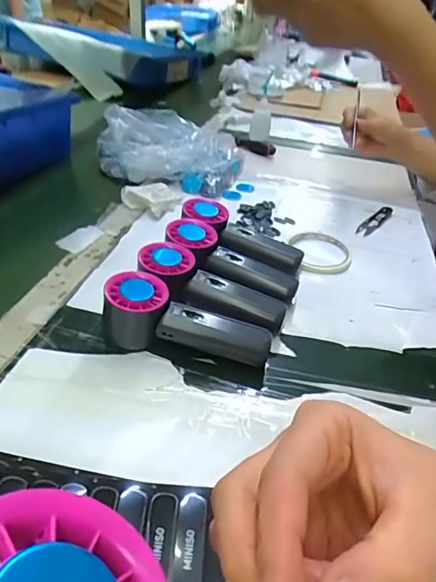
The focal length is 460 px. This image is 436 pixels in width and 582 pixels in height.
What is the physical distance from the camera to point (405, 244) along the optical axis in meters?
0.65

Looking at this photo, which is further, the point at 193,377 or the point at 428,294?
the point at 428,294

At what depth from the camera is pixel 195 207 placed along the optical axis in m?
0.55

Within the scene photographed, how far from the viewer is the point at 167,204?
65.7 centimetres

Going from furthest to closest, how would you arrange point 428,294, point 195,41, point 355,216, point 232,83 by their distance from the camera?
1. point 195,41
2. point 232,83
3. point 355,216
4. point 428,294

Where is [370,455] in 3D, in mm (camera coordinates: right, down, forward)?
(55, 59, 164)

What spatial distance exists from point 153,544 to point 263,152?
715 mm

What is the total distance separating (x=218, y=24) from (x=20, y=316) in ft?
7.77

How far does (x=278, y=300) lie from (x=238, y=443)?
6.45 inches

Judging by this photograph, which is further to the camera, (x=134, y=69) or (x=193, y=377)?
(x=134, y=69)

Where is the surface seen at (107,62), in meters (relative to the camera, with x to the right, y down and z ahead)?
(-0.275, -0.567, 1.135)

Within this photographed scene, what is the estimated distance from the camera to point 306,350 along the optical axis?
450 millimetres

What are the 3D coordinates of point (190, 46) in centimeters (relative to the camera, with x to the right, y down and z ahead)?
(-11.5, -103.0, 192.3)

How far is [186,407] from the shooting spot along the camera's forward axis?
0.39 metres

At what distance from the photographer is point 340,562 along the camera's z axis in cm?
12.9

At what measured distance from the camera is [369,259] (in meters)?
0.59

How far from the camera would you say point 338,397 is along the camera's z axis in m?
0.41

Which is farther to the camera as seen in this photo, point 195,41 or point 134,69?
point 195,41

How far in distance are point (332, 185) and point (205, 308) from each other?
42.2cm

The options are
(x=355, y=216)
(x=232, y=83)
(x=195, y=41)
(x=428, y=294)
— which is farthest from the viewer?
(x=195, y=41)

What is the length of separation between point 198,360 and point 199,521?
14.8 cm

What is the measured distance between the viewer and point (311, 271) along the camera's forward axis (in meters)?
0.55

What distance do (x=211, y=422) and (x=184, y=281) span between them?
0.15 meters
